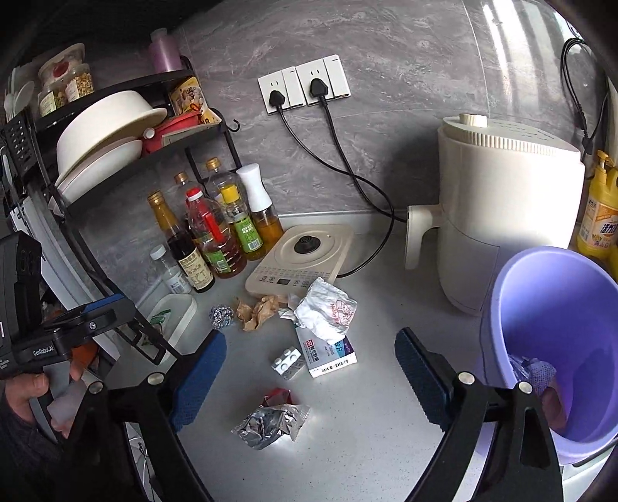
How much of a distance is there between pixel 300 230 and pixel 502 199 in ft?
1.447

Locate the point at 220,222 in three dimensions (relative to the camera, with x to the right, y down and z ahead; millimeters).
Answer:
(-189, -91, 477)

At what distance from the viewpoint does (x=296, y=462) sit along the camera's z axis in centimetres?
20.7

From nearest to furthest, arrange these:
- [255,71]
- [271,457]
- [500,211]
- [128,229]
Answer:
[500,211]
[271,457]
[255,71]
[128,229]

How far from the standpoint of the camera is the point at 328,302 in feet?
1.120

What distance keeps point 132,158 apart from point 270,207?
1.063 ft

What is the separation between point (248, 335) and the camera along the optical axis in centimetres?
38.6

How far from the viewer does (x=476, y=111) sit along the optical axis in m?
0.276

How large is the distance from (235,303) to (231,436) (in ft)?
0.877

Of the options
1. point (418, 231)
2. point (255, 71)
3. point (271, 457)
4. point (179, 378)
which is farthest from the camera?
point (255, 71)

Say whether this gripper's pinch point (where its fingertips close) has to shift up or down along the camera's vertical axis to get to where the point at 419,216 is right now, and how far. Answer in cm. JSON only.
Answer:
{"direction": "up", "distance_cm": 10.6}

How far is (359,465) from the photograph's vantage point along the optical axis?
0.620 ft

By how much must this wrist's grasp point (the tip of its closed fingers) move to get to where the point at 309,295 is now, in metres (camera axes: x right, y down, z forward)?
(0.000, 0.008, 0.209)

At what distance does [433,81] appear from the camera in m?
0.277

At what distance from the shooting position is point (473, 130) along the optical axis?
168 millimetres

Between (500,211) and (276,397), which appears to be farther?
(276,397)

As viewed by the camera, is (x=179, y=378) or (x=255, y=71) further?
(x=255, y=71)

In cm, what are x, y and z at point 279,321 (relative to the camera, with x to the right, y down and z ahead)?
(-4.9, 9.6, 39.6)

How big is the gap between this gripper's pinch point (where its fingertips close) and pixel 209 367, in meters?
0.060

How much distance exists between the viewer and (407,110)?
0.333 m

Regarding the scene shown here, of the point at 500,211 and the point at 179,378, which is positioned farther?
the point at 500,211

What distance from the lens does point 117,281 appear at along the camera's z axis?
40.7cm

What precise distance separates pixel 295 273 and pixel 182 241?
9.90 inches

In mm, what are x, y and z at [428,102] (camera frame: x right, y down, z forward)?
(212, -287, 308)

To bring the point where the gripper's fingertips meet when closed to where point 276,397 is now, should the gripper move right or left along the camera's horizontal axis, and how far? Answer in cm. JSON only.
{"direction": "left", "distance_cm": 4.2}

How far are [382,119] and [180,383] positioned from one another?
1.531 feet

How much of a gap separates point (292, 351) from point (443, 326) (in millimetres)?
222
